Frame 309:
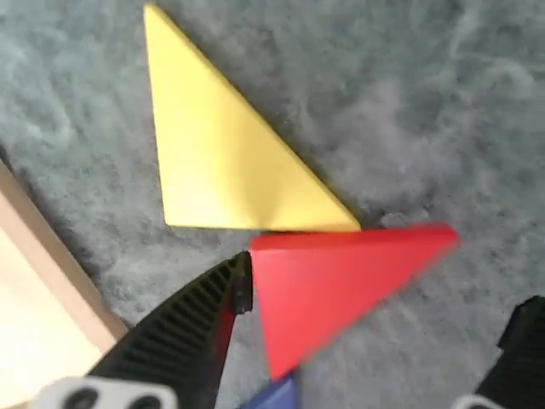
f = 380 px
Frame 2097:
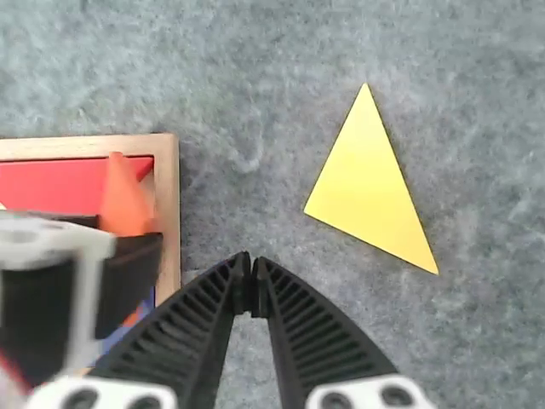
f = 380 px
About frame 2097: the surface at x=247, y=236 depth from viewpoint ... 19.3 cm.
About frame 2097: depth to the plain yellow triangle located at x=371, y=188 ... 18.3 cm.
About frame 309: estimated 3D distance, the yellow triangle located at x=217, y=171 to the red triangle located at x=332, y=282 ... 5.9 cm.
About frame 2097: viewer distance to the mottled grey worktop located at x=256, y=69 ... 19.9 cm.
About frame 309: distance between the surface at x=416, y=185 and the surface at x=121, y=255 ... 11.6 cm.
